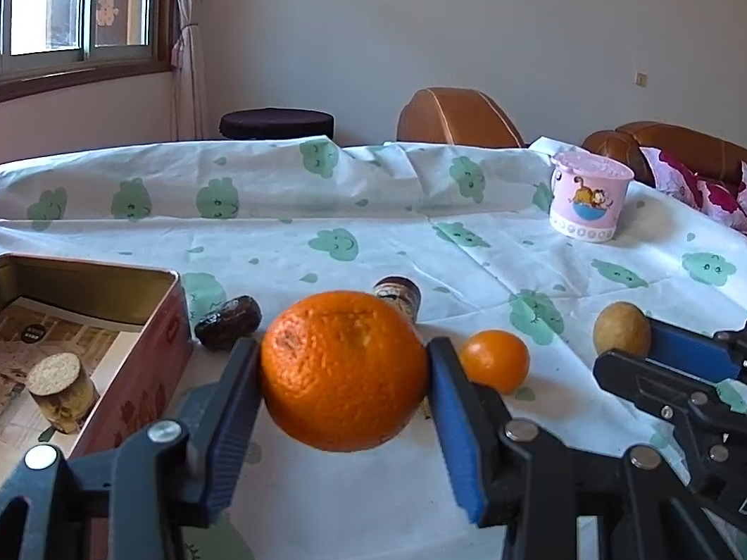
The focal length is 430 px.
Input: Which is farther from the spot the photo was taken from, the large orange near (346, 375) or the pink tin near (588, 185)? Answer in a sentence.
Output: Between the large orange near (346, 375) and the pink tin near (588, 185), the more distant from the lens is the pink tin.
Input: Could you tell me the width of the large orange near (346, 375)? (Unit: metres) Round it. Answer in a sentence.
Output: For the large orange near (346, 375), the width is 0.04 m.
